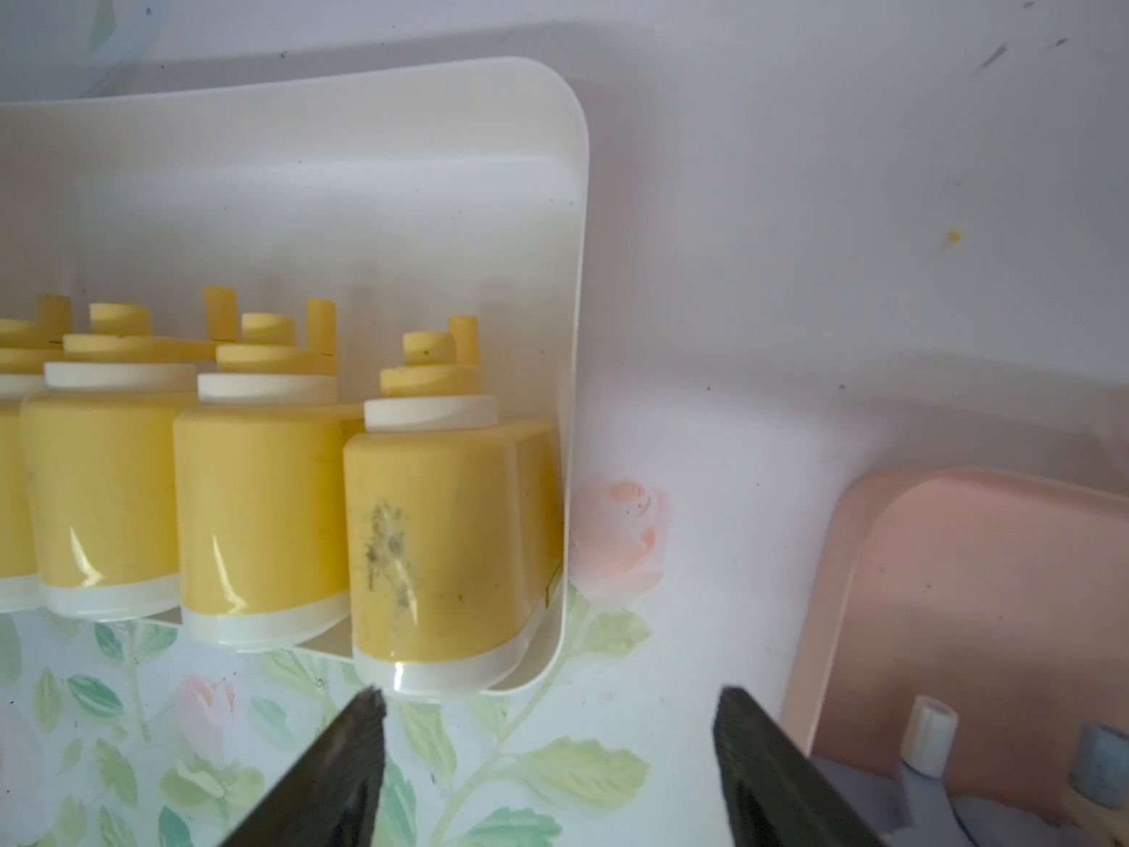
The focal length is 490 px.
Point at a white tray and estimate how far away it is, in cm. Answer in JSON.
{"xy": [390, 193], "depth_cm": 19.7}
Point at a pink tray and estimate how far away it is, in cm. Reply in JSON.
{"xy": [1038, 601], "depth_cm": 16.0}
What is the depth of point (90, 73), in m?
0.224
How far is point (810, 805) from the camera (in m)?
0.065
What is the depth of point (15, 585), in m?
0.152
